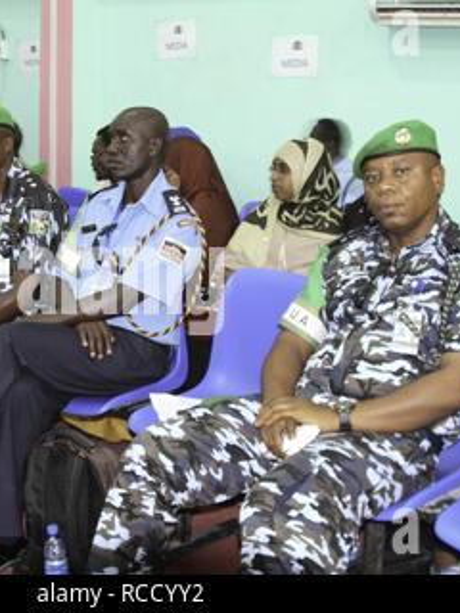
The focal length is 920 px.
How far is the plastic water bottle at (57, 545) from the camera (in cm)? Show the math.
Endpoints: (55, 522), (54, 575)
True size ≈ 12.5 cm
Size in pixels = sqrt((55 - 54)^2 + (575 - 522)^2) = 53 px
Distance = focal length * true size / size in pixels = 920 * 12.5 / 53 = 217.0 cm
